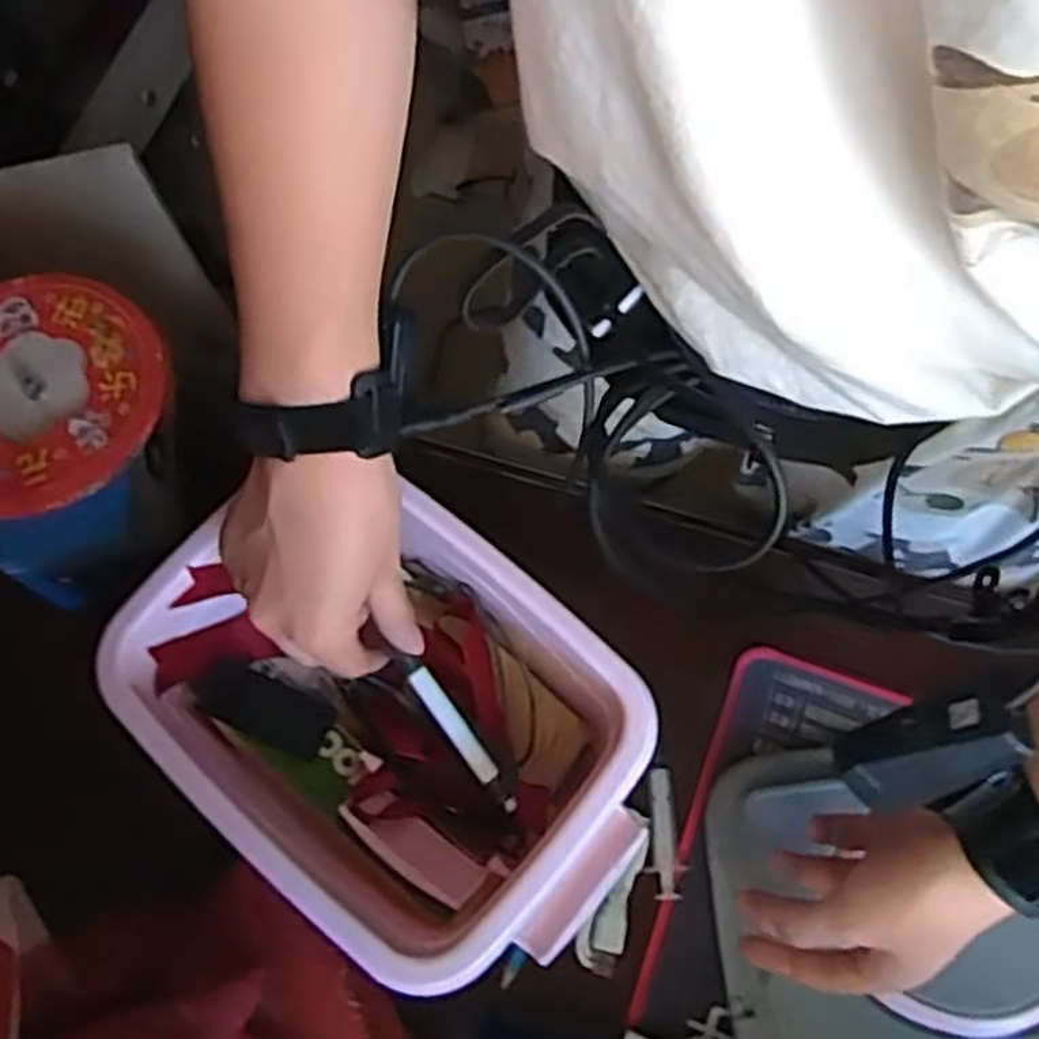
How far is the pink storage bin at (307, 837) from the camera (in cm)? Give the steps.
Endpoints: (190, 535), (595, 908)
Actual span ≈ 29.3 cm
Span in pixels = √((595 - 190)² + (908 - 535)²) = 551 px
Focal length ≈ 960 px
Distance from the camera = focal length · actual span / span in pixels = 960 · 29.3 / 551 = 51.0 cm
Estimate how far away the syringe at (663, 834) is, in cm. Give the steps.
Endpoints: (664, 766), (666, 902)
Actual span ≈ 7.7 cm
Span in pixels = √((666 - 664)² + (902 - 766)²) = 136 px
Distance from the camera = focal length · actual span / span in pixels = 960 · 7.7 / 136 = 54.4 cm
